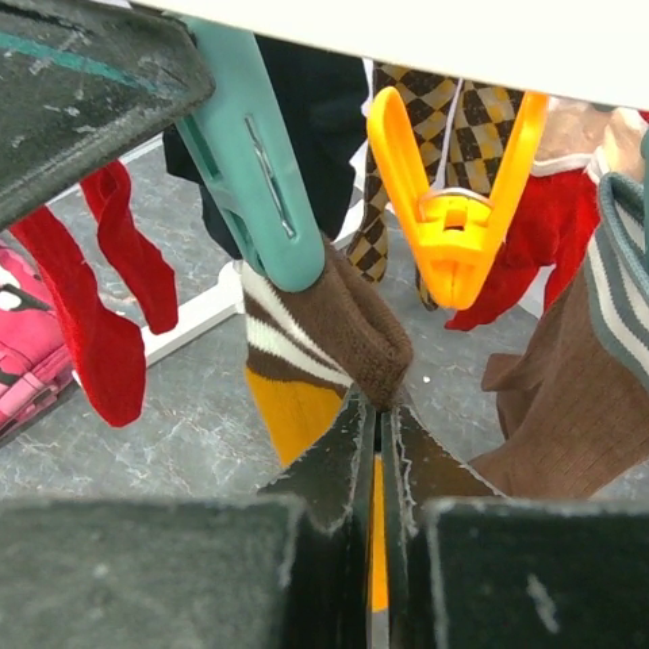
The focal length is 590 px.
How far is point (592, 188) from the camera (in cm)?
33.5
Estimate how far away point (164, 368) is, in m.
0.575
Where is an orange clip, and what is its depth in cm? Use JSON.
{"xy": [454, 222], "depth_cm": 13.4}
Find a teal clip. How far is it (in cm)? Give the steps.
Pixel: (231, 131)
Edges: (199, 168), (288, 138)
Apparent span = sqrt((288 - 199)^2 + (168 - 138)^2) = 94 px
Real span ≈ 1.9 cm
Distance from the camera = focal length * real span / apparent span = 590 * 1.9 / 94 = 11.9 cm
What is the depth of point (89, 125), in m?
0.095
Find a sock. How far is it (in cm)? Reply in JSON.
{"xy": [327, 341], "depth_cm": 14.3}
